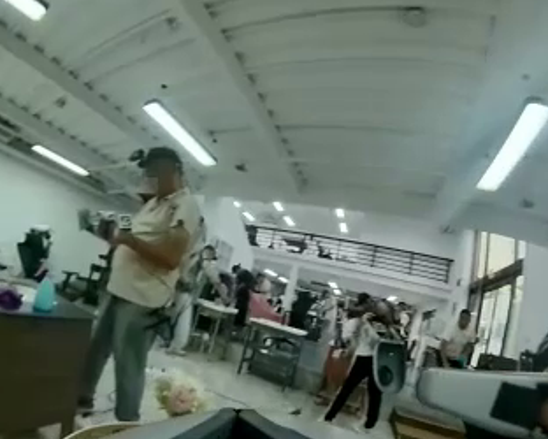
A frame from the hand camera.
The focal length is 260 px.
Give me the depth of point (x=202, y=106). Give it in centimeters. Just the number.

272.4

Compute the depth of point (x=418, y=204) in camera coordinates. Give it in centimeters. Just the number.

343.9

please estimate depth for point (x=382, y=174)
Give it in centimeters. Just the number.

322.5

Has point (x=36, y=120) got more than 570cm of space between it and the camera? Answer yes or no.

No

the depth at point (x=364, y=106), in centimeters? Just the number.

229.0

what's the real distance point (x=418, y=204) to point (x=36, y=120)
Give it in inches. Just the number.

219.1

